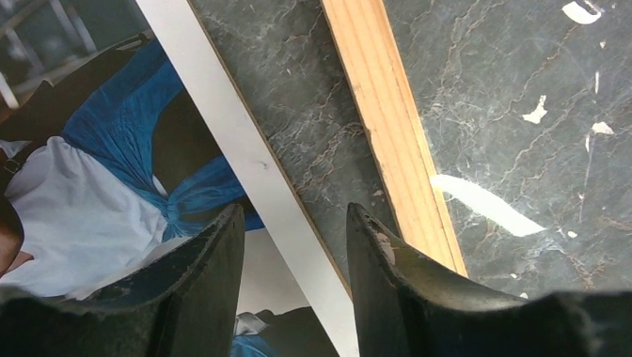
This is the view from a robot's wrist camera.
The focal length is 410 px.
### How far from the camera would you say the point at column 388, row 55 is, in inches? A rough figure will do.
It's roughly 5in from the lens.

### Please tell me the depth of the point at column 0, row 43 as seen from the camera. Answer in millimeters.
Estimated at 142mm.

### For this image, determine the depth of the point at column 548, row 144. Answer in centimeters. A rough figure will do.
Somewhere near 15cm.

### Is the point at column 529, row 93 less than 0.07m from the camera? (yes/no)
No

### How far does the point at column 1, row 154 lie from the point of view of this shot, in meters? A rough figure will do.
0.15m.

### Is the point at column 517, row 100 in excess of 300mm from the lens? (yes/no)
No

